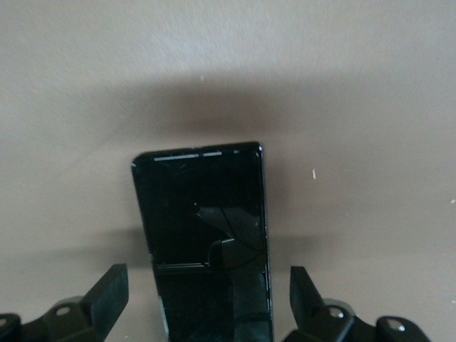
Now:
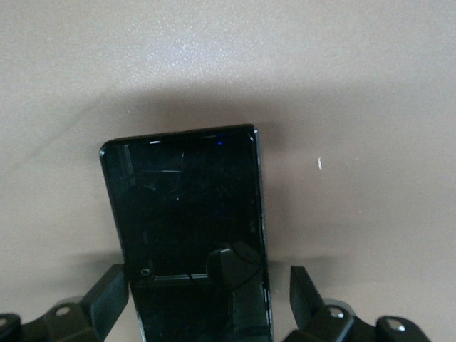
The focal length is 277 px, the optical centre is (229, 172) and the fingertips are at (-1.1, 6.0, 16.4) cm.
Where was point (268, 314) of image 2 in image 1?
[269, 301]
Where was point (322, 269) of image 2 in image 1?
[317, 246]
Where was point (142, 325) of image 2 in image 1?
[163, 307]
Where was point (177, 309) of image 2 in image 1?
[192, 294]
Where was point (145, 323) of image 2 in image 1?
[166, 305]
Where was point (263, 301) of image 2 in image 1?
[264, 289]
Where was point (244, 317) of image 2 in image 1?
[245, 304]
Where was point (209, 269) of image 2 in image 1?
[210, 258]
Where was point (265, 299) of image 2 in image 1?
[266, 288]
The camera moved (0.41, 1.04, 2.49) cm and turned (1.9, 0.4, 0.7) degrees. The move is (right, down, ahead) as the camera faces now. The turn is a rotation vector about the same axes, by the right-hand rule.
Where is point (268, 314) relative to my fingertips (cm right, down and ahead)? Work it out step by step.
Same point in image 1: (269, 301)
Lens distortion: small
Without the rotation = (269, 301) rotated by (-1.9, -0.4, -0.7) degrees = (269, 312)
Disparity in y = 312 - 314 = -2 px, too small to triangulate
Depth ≈ 14.7 cm
Right of the camera = (x - centre x) × depth / focal length = (268 - 229) × 14.7 / 277 = 2.1 cm
Down from the camera = (y - centre y) × depth / focal length = (314 - 172) × 14.7 / 277 = 7.5 cm
Offset = (right, down, depth) - fingertips = (2.1, 7.5, 14.7) - (-1.1, 6.0, 16.4) = (3.2, 1.5, -1.7) cm
Between the fingers? maybe
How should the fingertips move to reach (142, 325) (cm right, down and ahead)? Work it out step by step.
Same point in image 1: (163, 307)
Lens distortion: small
Without the rotation = (163, 307) rotated by (-1.9, -0.4, -0.7) degrees = (162, 320)
Disparity in x = 162 - 142 = 20 px
Pixels from centre = 162 - 229 = -67 px
Depth = (focal length × move right - pixels from centre × move ahead) / disparity = (277 × 0.41 - (-67) × 2.49) / 20 = (113.57 - (-166.83)) / 20 = 280.4 / 20 = 14.0 cm
Right of the camera = (x - centre x) × depth / focal length = (142 - 229) × 14.0 / 277 = -4.4 cm
Down from the camera = (y - centre y) × depth / focal length = (325 - 172) × 14.0 / 277 = 7.7 cm
Offset = (right, down, depth) - fingertips = (-4.4, 7.7, 14.0) - (-1.1, 6.0, 16.4) = (-3.3, 1.7, -2.4) cm
Between the fingers? maybe
